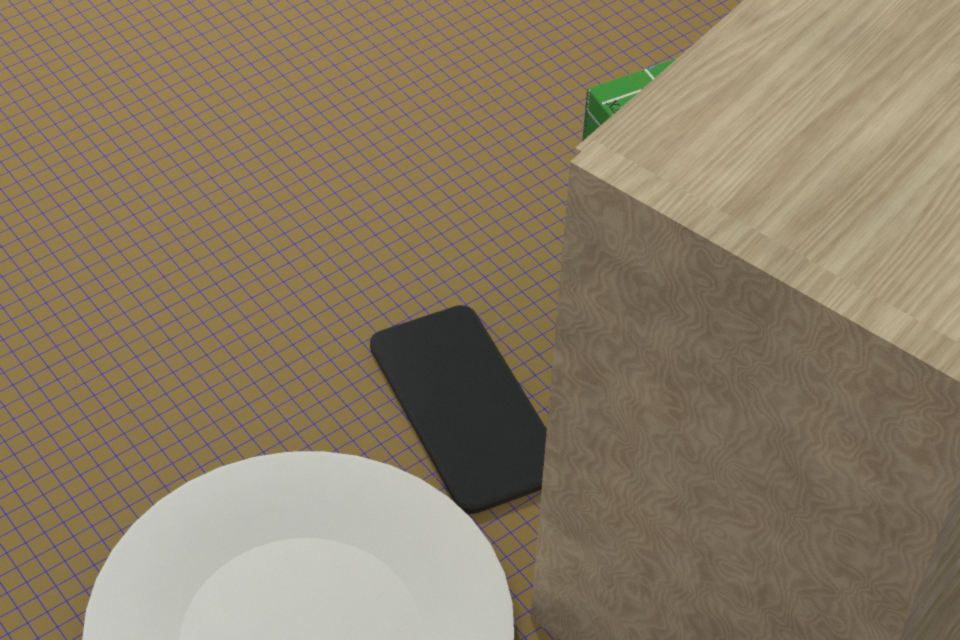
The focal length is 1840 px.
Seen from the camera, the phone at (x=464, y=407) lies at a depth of 108.9 centimetres.
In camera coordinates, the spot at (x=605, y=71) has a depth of 130.3 centimetres.
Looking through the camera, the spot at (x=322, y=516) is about 103.5 centimetres away.
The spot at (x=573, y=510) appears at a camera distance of 90.6 centimetres.
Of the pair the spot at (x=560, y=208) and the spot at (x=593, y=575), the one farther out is the spot at (x=560, y=208).
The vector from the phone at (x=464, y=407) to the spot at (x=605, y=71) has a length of 32.7 centimetres.
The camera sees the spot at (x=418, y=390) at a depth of 109.7 centimetres.
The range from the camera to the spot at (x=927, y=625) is 98.9 centimetres.
